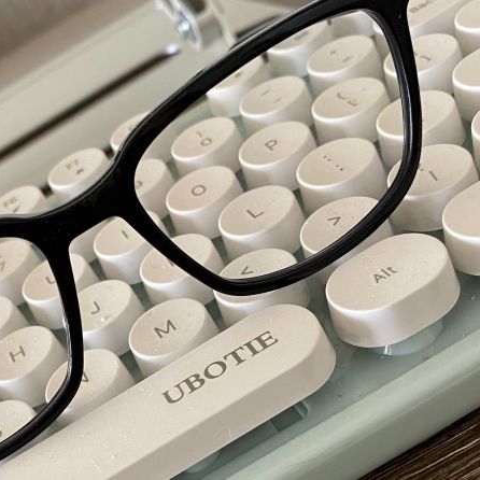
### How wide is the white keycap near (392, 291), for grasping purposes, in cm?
2.0 cm

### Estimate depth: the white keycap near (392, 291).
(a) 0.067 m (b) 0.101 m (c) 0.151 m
c

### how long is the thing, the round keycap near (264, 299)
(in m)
0.015 m

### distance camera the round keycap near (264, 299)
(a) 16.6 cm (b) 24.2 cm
a

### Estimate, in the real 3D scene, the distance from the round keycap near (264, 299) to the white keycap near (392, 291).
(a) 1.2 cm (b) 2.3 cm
b

